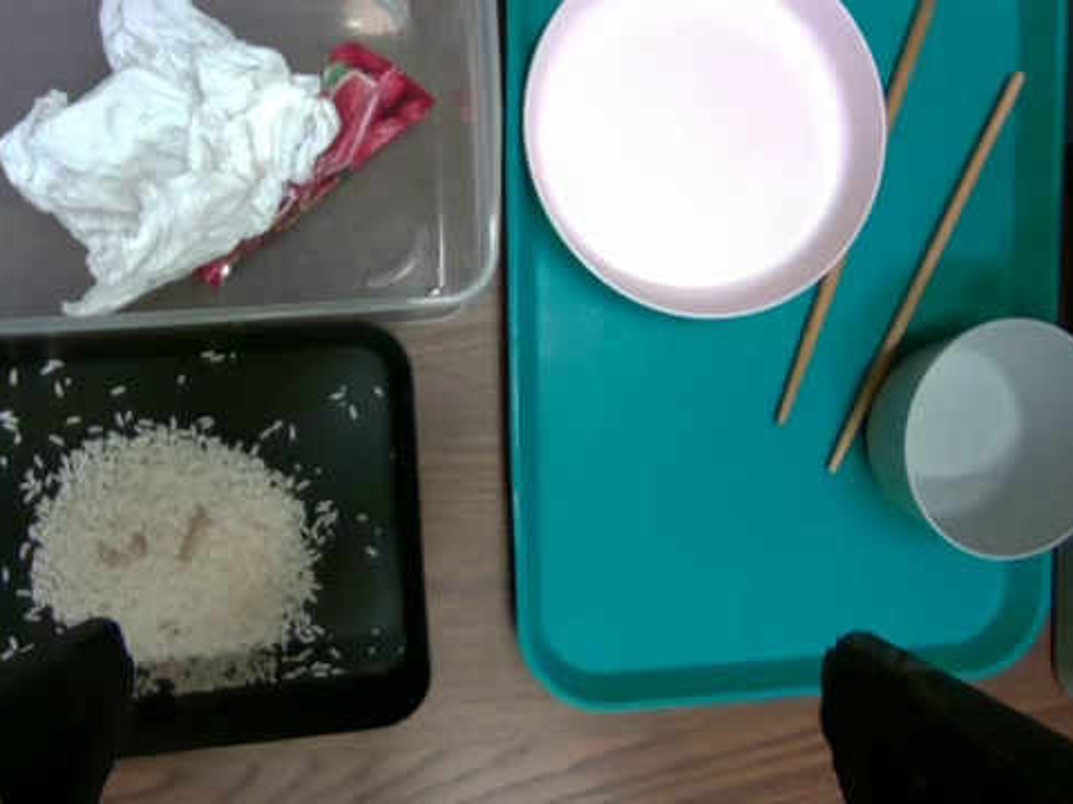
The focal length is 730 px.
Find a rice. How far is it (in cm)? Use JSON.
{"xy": [202, 584], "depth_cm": 35.4}
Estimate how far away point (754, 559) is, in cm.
39.1
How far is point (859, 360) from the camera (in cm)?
39.2
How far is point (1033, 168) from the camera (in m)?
0.39
